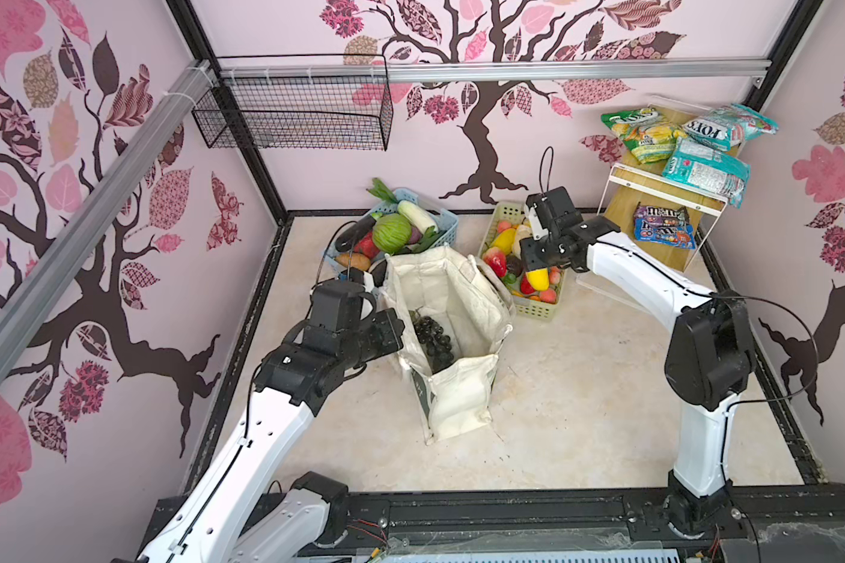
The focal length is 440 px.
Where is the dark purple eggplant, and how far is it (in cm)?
(345, 242), 104.6 cm
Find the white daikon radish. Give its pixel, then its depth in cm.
(422, 220), 114.4 cm
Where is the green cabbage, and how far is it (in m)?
(392, 231), 1.037 m
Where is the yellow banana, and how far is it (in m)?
(503, 241), 1.103 m
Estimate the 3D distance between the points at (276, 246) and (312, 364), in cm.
80.3
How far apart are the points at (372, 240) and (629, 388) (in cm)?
67.5
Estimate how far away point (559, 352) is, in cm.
96.7
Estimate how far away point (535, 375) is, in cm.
94.2
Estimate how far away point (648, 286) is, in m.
0.58
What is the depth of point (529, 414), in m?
0.88
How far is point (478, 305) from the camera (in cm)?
82.9
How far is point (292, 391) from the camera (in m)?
0.49
